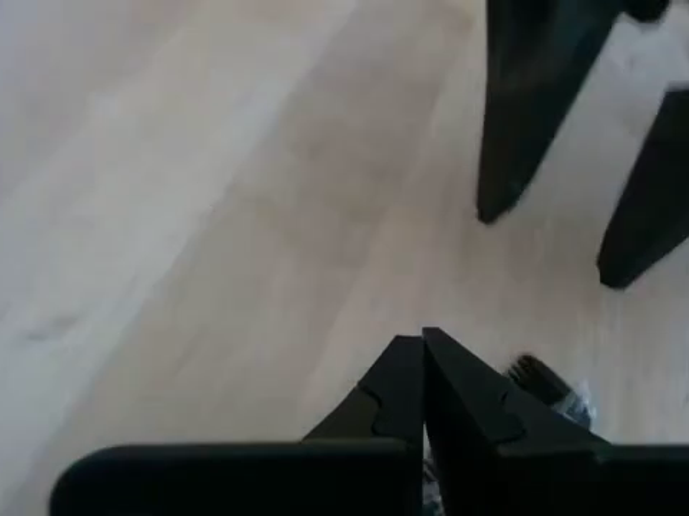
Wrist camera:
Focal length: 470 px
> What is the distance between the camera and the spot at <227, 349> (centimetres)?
About 12.1 cm.
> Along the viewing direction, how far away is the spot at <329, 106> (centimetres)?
About 16.3 cm.
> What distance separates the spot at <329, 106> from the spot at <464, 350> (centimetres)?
About 10.6 cm.
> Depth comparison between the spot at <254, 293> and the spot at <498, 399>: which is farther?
The spot at <254, 293>.
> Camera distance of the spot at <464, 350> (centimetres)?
About 9.1 cm.
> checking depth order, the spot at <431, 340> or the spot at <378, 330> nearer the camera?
The spot at <431, 340>.
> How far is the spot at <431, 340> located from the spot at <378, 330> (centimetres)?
About 3.6 cm.
